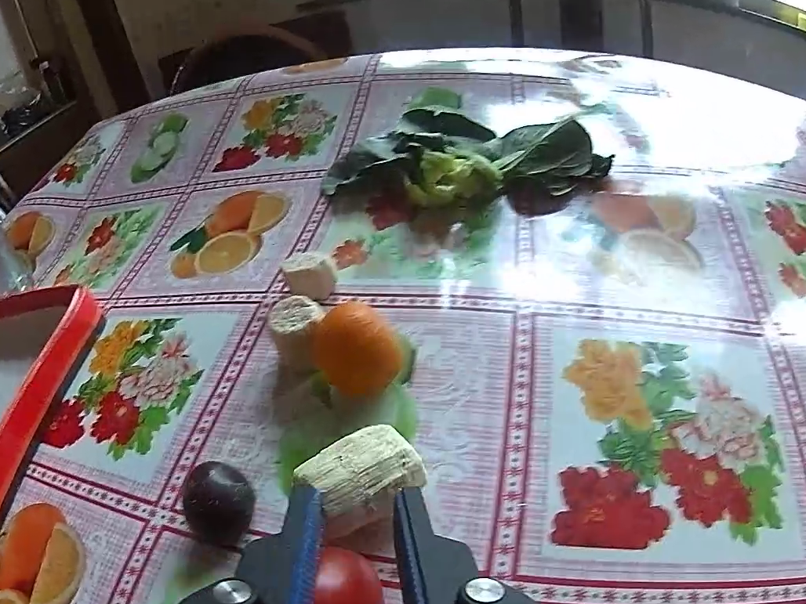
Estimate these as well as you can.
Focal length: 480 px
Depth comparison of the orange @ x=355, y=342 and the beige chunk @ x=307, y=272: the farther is the beige chunk.
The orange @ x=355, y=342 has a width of 3.4 centimeters.
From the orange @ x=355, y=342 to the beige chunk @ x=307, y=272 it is 6.7 centimeters.
